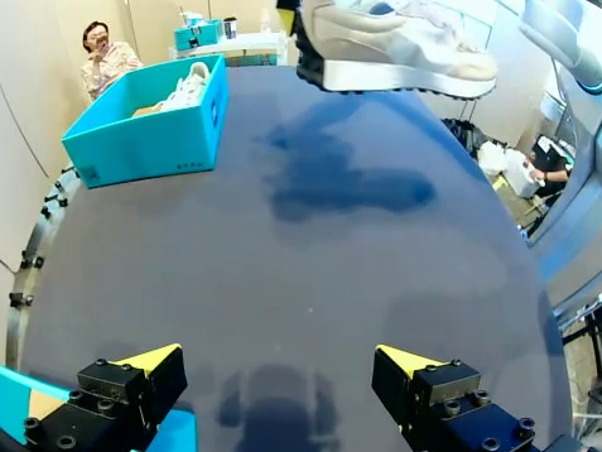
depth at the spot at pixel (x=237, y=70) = 871mm
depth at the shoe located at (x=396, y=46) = 208mm
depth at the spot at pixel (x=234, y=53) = 1877mm
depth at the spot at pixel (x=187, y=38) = 1334mm
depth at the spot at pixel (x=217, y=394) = 248mm
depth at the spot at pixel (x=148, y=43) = 1893mm
